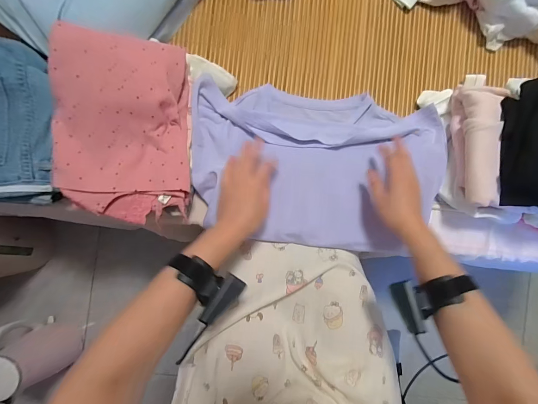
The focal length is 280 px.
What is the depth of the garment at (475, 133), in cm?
47.6
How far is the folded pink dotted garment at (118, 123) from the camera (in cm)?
42.6
